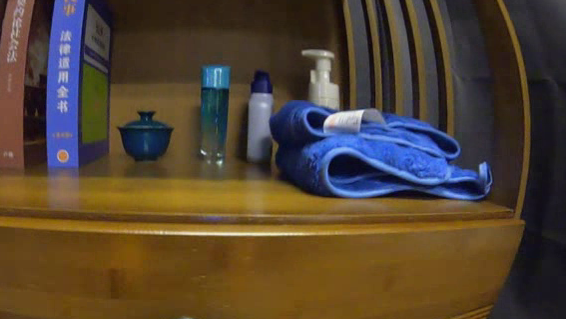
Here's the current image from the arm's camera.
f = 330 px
From this vantage point, how far off is the spot at pixel (168, 84)? Round it.
About 0.50 meters.

How far does the camera sit from the spot at pixel (170, 256)? Round it.
About 0.14 meters.

What distance separates the spot at pixel (265, 254) from the camera? Round it.
About 0.16 meters.

For my depth test, please say which of the spot at pixel (108, 222) and the spot at pixel (352, 249) is the farther object.
The spot at pixel (352, 249).

Would you say the spot at pixel (141, 251) or the spot at pixel (443, 293) is farther from the camera?
The spot at pixel (443, 293).

